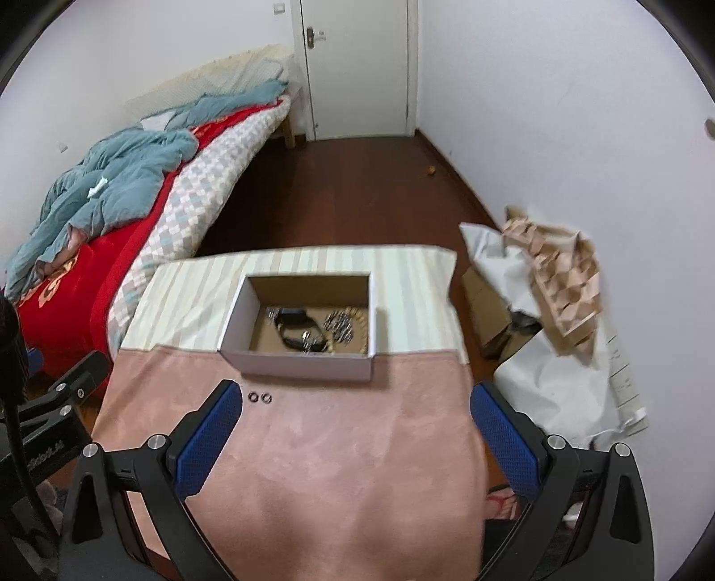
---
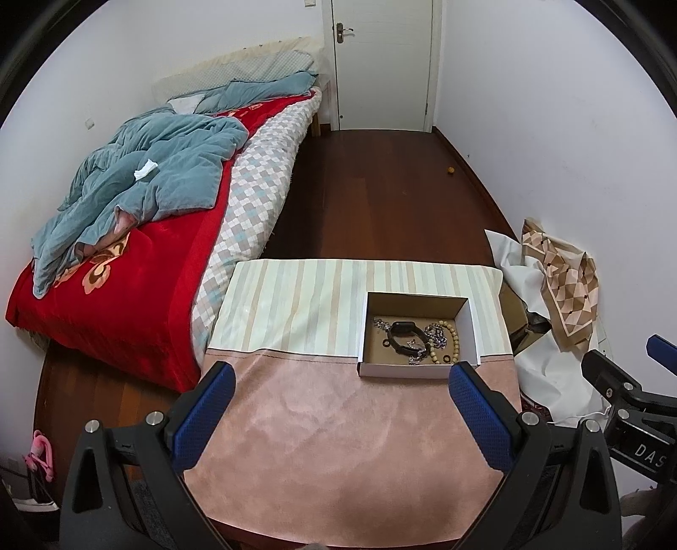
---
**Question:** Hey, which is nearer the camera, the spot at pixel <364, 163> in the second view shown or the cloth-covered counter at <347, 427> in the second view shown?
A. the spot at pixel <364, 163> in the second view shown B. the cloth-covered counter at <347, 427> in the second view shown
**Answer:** B

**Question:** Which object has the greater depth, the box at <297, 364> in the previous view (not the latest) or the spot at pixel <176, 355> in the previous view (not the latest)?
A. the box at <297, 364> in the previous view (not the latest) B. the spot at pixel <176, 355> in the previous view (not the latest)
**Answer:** B

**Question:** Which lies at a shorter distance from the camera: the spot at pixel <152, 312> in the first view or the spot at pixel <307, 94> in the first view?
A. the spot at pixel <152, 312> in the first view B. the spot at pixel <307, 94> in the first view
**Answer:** A

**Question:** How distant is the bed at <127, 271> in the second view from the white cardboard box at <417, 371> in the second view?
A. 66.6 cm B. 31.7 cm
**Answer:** A

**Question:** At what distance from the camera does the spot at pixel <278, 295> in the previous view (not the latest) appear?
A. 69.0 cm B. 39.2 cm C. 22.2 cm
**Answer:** B

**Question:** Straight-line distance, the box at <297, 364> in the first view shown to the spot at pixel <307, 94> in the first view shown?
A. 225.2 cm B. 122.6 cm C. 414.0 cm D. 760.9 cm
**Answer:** A

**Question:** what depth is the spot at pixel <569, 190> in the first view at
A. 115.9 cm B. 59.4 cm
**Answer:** B

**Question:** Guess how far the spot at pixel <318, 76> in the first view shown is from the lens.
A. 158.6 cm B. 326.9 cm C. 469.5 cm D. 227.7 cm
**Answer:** A

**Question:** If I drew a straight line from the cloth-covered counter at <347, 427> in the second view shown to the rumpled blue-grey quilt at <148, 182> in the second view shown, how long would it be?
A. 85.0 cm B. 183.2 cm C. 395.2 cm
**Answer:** A

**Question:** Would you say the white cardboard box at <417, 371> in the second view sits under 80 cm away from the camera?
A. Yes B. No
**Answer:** A

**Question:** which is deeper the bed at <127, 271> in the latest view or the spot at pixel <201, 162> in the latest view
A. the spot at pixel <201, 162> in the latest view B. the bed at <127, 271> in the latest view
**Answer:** A

